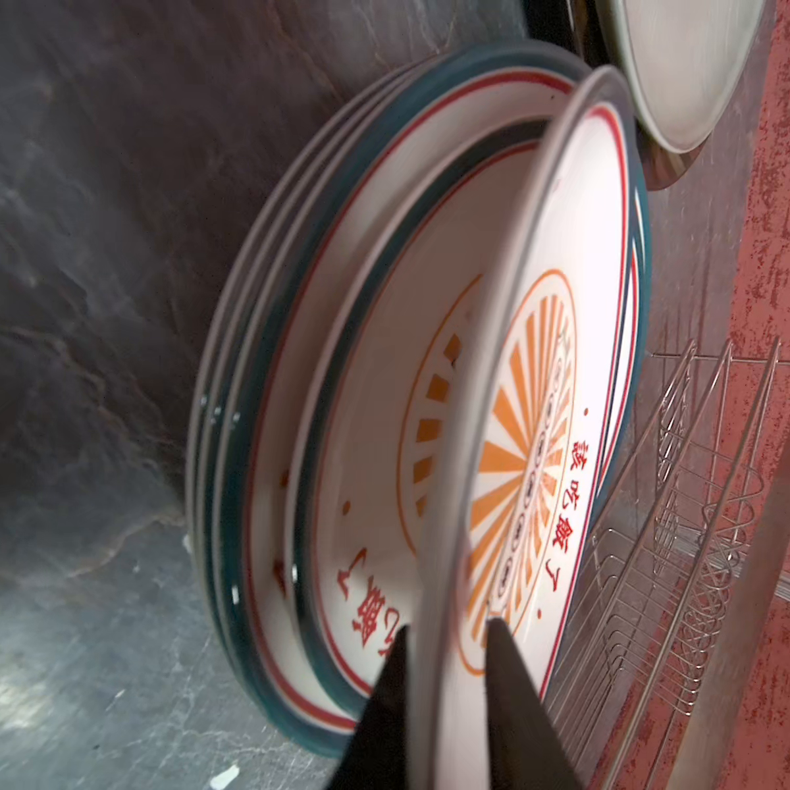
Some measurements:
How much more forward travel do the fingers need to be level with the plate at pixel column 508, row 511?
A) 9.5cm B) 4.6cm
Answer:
B) 4.6cm
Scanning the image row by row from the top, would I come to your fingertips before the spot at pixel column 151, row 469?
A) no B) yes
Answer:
A) no
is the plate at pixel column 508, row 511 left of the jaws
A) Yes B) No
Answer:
B) No
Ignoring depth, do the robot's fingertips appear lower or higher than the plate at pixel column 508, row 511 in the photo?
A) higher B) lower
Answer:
B) lower
